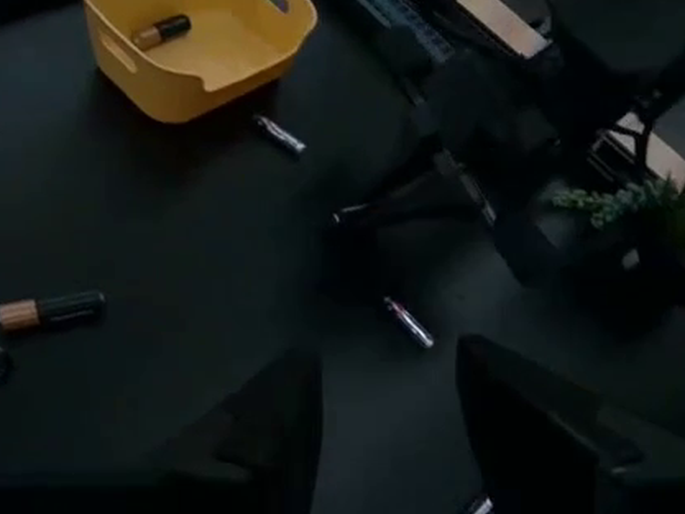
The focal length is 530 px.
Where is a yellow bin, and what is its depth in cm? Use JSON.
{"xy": [247, 7], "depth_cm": 43.8}
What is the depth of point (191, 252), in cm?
33.6
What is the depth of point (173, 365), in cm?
29.7
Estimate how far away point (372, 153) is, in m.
0.441
